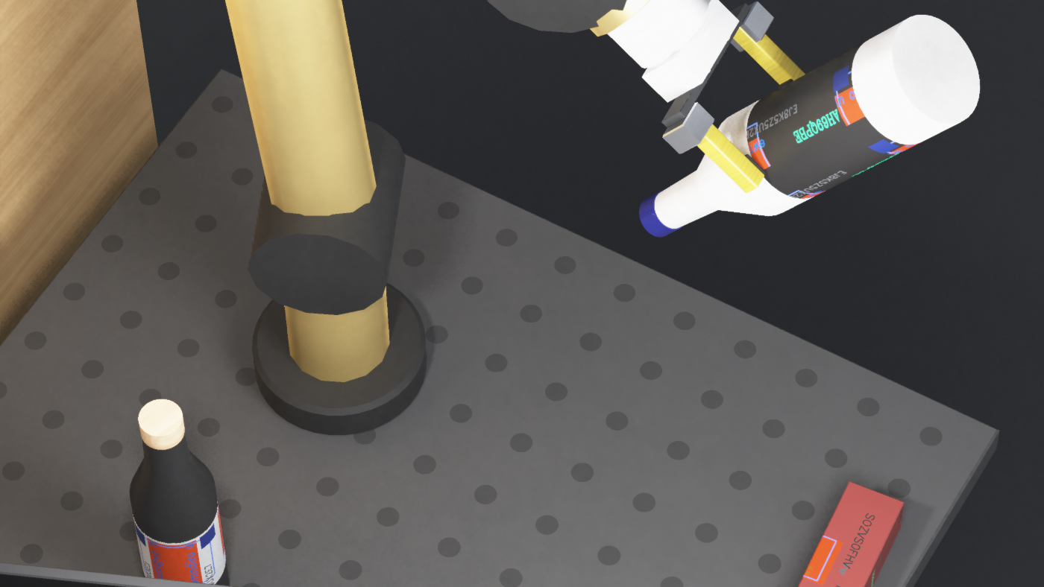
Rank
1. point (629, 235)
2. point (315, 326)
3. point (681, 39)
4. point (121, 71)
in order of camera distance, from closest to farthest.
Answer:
point (681, 39) → point (315, 326) → point (121, 71) → point (629, 235)

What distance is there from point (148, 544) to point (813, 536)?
1.613 ft

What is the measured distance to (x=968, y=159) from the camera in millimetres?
3856

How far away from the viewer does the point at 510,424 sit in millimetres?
2765

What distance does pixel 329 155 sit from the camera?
252.3 centimetres

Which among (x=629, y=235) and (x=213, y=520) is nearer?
(x=213, y=520)

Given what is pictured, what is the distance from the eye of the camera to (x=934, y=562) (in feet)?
11.734

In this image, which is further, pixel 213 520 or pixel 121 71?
pixel 121 71

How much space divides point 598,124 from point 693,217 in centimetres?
130.6

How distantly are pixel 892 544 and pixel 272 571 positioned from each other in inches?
17.91

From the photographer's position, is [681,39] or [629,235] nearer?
[681,39]

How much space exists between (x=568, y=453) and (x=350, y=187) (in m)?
0.311

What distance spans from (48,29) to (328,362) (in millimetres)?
365

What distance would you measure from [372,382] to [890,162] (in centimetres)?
123.3

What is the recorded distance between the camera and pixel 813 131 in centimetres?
243.8

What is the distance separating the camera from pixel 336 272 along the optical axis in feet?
8.528

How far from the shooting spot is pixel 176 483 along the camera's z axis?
2534 mm

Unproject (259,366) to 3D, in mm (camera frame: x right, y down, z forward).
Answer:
(-197, 55, 2757)

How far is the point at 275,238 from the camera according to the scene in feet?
8.441

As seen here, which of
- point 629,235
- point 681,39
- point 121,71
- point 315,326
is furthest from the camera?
point 629,235

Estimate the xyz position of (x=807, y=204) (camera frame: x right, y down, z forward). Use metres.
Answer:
(0.297, -0.093, 3.825)

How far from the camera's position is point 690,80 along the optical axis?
245.7 centimetres

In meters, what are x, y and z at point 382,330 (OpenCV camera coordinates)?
(-0.103, 0.027, 2.732)
